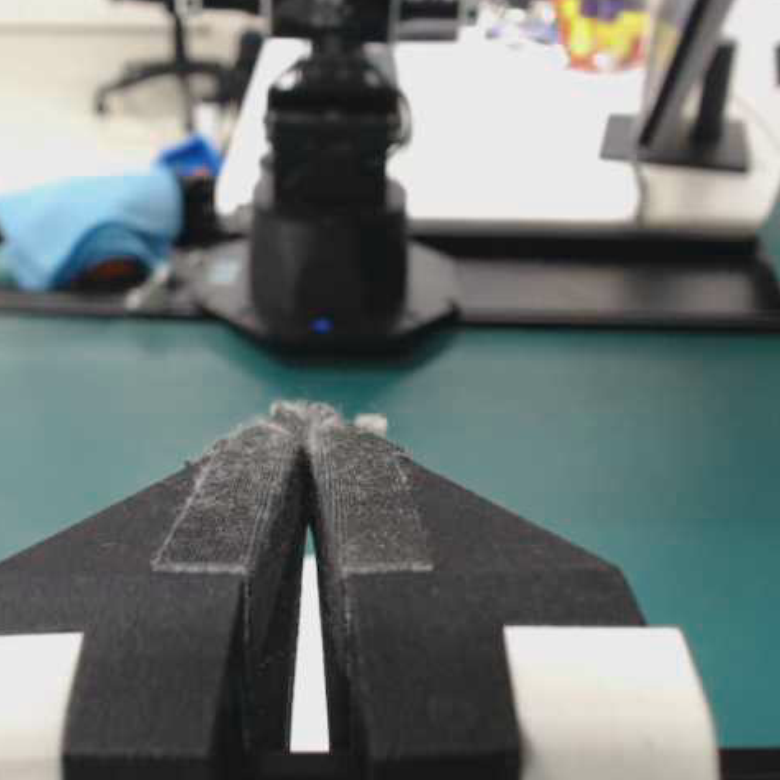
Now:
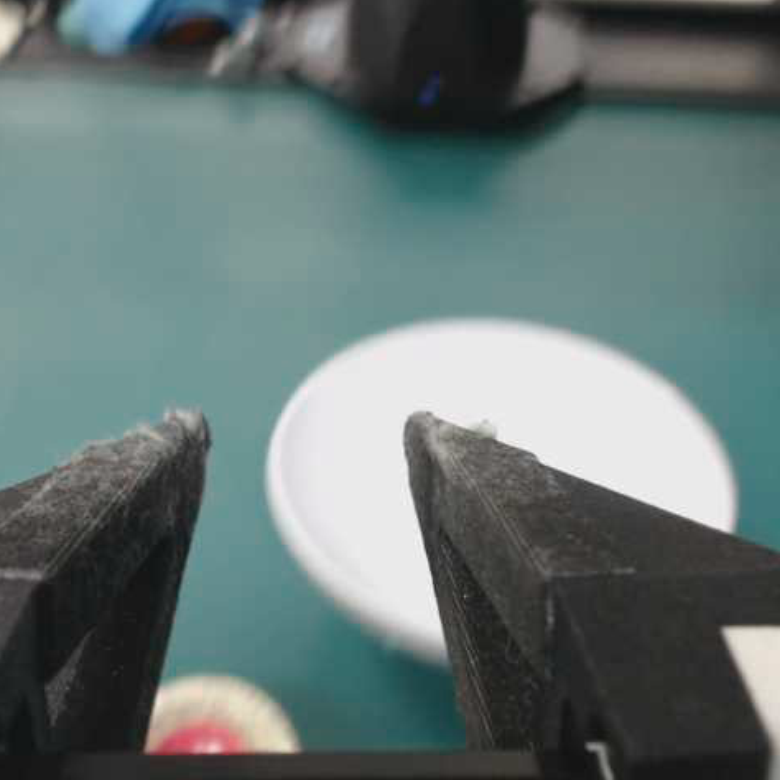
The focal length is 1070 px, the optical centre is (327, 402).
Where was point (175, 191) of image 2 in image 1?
[96, 421]
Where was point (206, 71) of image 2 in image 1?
[125, 305]
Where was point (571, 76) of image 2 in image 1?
[449, 302]
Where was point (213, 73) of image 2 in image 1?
[131, 306]
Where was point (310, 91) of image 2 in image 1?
[219, 322]
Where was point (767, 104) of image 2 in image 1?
[621, 326]
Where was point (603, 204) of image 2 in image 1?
[479, 423]
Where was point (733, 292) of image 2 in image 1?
[593, 502]
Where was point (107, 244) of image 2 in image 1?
[33, 474]
